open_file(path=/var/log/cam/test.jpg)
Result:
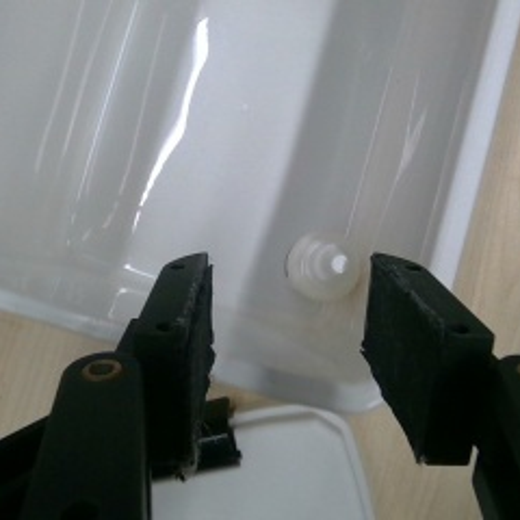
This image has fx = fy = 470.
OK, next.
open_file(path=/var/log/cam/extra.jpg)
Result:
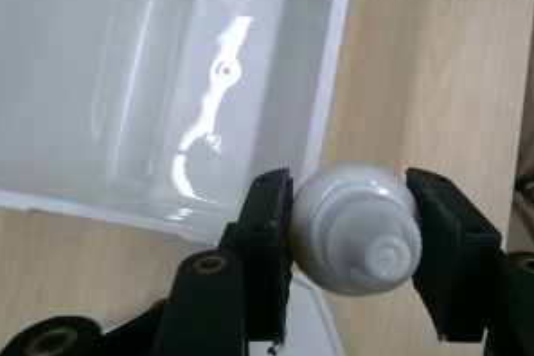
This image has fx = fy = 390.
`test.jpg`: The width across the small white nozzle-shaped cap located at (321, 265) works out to 3.8 cm.
